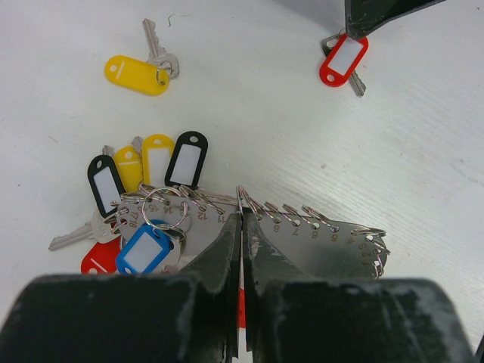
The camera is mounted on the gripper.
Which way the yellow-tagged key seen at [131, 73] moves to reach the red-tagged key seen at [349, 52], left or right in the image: right.
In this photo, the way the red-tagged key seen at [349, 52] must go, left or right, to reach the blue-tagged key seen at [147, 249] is left.
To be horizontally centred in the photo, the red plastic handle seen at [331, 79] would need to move left.
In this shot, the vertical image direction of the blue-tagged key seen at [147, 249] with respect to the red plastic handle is down.
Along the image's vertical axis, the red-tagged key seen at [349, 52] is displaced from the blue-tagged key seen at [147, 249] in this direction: up.
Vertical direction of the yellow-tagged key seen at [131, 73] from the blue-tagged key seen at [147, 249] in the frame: up
